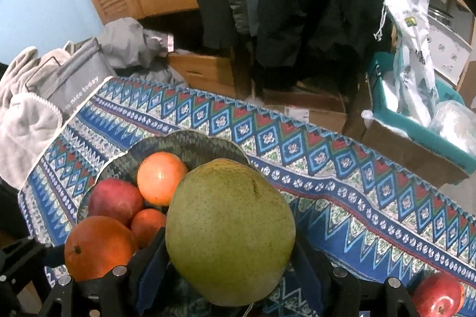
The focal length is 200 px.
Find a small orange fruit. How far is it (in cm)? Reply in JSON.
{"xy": [162, 171], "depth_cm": 21.0}
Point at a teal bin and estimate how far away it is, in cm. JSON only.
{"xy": [381, 64], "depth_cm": 33.3}
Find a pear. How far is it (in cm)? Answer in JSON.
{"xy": [229, 228], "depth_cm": 8.5}
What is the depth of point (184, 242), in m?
0.089
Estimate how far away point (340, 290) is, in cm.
6.1
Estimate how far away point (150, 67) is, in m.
0.697
